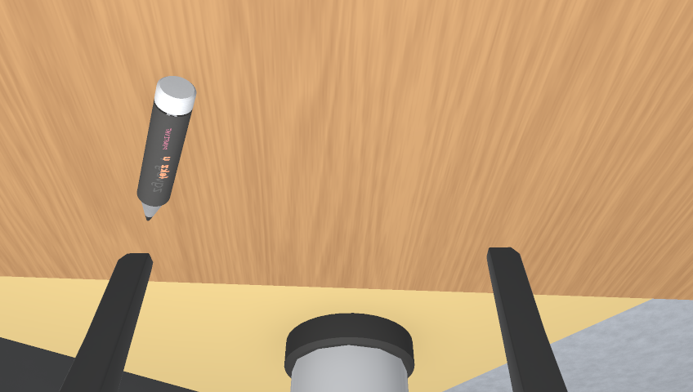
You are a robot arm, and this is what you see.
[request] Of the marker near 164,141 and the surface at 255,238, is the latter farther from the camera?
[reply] Yes.
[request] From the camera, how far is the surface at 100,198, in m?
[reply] 0.271 meters.
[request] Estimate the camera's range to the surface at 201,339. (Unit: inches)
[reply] 15.0 inches.
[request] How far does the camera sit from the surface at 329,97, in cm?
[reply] About 22.5 centimeters from the camera.
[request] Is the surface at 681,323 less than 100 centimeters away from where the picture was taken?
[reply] No.
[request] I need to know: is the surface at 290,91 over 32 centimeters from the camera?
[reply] No.
